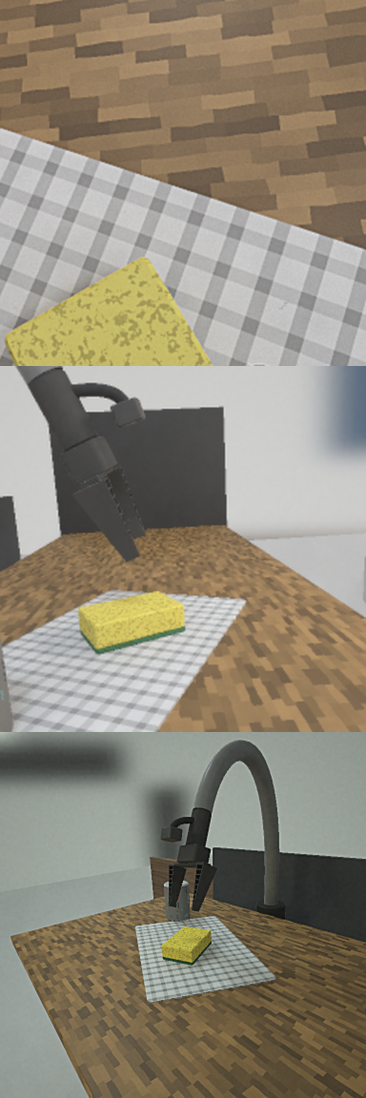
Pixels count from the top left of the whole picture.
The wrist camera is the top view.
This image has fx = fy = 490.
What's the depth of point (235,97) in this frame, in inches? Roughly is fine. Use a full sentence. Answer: Relative to the camera, point (235,97) sits at a depth of 11 in.
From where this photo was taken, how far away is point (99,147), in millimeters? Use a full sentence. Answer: From the viewpoint of this photo, point (99,147) is 274 mm away.
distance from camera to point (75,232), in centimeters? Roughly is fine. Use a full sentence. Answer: From the lens, point (75,232) is about 25 cm away.
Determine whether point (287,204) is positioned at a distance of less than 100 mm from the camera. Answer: no
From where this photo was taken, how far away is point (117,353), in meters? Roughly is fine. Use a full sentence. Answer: Looking through the camera, point (117,353) is about 0.20 m away.
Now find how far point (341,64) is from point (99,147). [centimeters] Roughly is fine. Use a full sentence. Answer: Going straight from point (99,147) to point (341,64) covers 14 cm.
